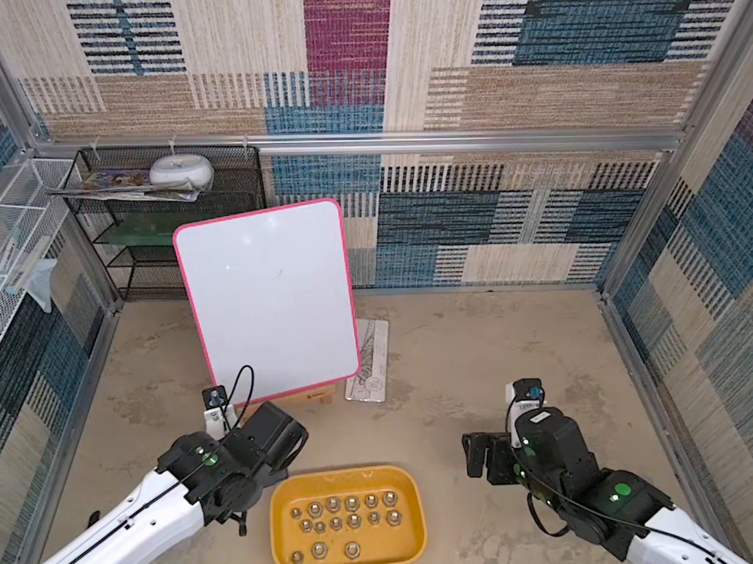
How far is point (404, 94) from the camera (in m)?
0.91
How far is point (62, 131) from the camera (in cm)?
94.1
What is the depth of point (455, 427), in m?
1.00
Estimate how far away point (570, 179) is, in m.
1.06
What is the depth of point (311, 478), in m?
0.92
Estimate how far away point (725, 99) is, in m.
0.88
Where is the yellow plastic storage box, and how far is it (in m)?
(353, 519), 0.878 m
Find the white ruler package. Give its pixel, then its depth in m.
(368, 384), 1.056 m
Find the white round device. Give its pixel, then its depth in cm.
(190, 170), 90.1 cm
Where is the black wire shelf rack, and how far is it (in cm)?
(131, 201), 81.6 cm
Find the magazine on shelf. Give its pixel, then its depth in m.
(103, 186), 0.925 m
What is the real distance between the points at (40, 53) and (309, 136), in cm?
45.2
